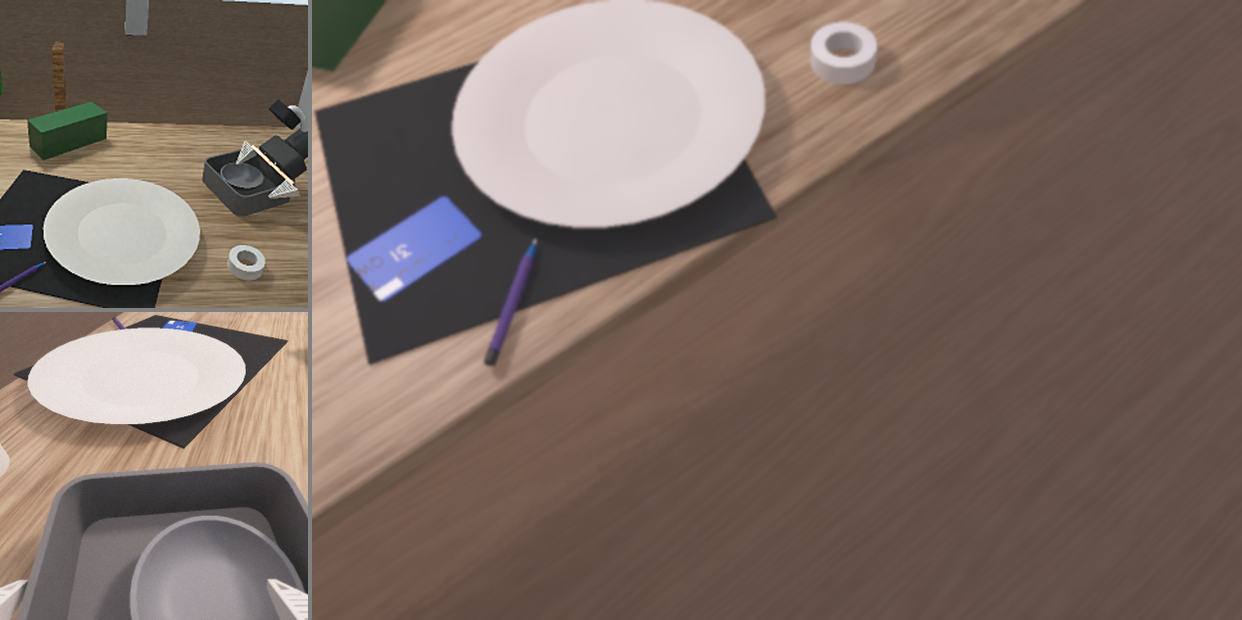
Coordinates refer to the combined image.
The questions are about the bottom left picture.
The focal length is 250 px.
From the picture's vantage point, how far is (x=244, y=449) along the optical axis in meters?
0.216

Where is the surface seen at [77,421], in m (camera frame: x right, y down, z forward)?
(-0.077, -0.045, 0.261)

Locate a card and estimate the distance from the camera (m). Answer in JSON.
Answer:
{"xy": [180, 325], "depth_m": 0.453}

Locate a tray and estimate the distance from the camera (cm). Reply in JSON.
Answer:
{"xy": [124, 523], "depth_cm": 16.8}

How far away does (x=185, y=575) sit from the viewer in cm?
13.5

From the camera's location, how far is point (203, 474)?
14.3 centimetres

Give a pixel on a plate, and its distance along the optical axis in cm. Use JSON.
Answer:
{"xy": [137, 375], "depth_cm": 31.3}

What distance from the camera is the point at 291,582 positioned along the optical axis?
114 millimetres

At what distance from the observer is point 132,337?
38.0 cm

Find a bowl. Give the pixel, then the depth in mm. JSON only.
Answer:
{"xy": [210, 588], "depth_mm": 129}

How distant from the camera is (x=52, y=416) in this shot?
270 millimetres

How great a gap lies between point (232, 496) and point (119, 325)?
40.5cm

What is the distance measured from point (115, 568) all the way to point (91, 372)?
0.261 m

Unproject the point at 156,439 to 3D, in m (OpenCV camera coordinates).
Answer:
(0.003, -0.025, 0.233)

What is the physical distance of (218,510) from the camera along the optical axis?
0.554ft

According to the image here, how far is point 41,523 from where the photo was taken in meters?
0.177
